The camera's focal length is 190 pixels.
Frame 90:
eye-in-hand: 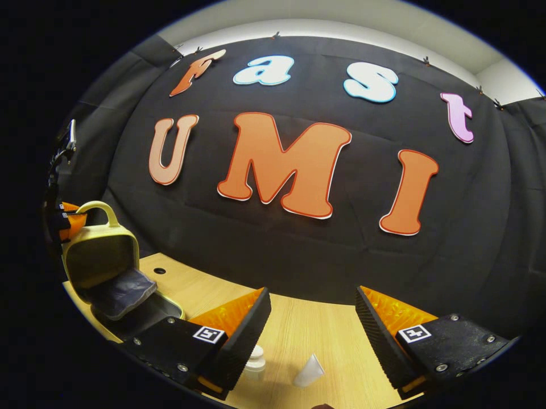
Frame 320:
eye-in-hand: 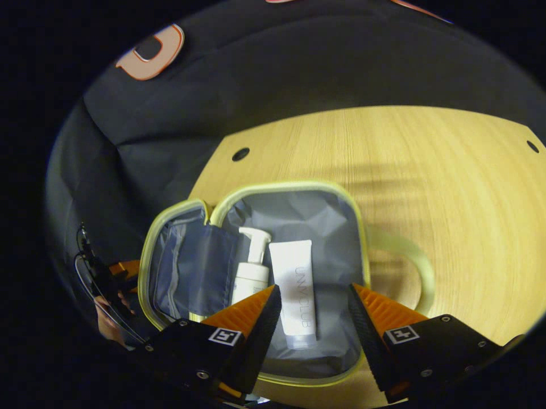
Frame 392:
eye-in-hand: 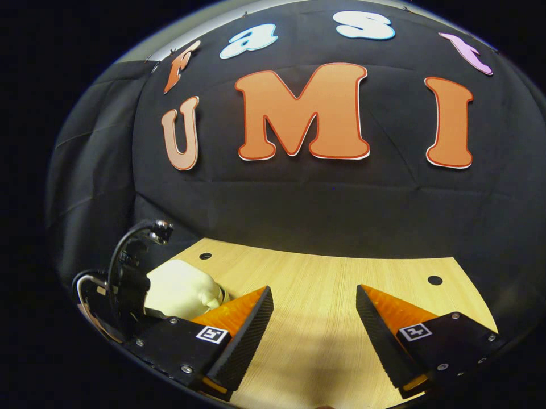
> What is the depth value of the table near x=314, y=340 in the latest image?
10.9in.
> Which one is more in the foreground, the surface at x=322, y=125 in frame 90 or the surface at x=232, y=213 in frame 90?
The surface at x=322, y=125 in frame 90.
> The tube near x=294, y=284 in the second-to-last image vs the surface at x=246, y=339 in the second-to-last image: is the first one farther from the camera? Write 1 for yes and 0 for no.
1
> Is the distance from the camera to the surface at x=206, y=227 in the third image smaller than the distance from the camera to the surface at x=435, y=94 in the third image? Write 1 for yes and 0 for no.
0
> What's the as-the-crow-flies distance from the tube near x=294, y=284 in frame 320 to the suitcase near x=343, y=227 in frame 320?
4.1in.
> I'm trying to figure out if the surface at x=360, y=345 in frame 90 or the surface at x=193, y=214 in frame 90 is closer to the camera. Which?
The surface at x=360, y=345 in frame 90.
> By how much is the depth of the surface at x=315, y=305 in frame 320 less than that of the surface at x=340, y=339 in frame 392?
3.0in.
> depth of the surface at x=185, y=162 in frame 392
24.4in.
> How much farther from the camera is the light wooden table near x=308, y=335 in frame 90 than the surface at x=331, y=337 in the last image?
4.7in.
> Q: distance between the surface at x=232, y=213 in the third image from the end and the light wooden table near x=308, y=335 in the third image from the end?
19.0in.
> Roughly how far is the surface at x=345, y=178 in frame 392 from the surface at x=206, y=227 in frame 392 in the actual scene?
23.3in.
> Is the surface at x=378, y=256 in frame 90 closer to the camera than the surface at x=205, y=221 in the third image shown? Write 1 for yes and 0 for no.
1
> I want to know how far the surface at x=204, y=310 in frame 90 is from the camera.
17.9in.
